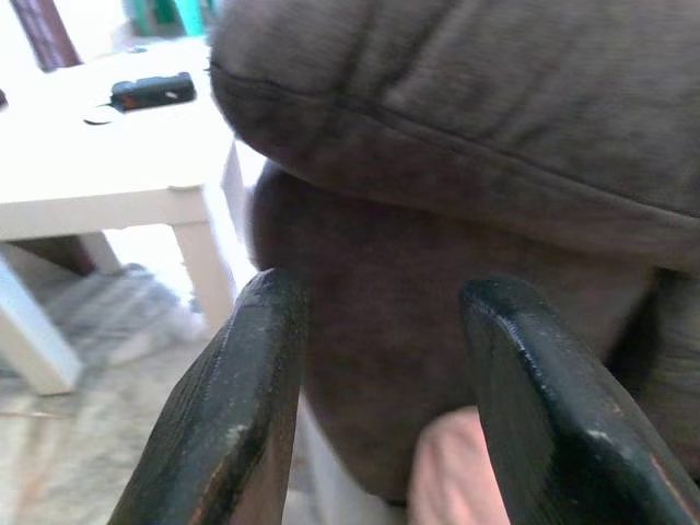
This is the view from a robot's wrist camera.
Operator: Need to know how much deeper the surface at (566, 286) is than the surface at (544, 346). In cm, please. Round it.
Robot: around 17 centimeters
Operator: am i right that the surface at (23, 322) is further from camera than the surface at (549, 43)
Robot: yes
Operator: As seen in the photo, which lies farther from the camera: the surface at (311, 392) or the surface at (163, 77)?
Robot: the surface at (163, 77)
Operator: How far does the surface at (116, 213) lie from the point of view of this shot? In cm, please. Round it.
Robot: around 47 centimeters
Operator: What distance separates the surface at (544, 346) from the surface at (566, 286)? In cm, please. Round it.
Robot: around 19 centimeters
